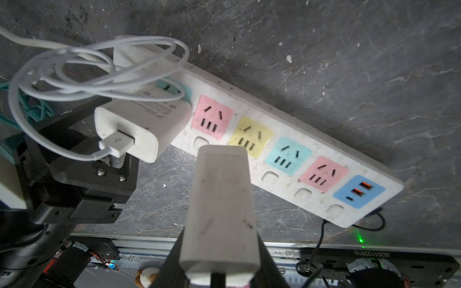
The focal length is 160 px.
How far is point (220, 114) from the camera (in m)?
0.160
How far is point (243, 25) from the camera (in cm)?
14.2
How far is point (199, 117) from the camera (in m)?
0.165
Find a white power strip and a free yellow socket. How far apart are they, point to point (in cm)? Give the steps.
White power strip: pixel (309, 169), depth ≈ 16.8 cm
Free yellow socket: pixel (252, 135), depth ≈ 16.3 cm
Offset across the image ≈ 7.0 cm
Depth offset = 16.8 − 16.3 = 0.5 cm
Total distance = √(offset across the image² + depth offset²) = √(7.0² + 0.5²) = 7.0 cm
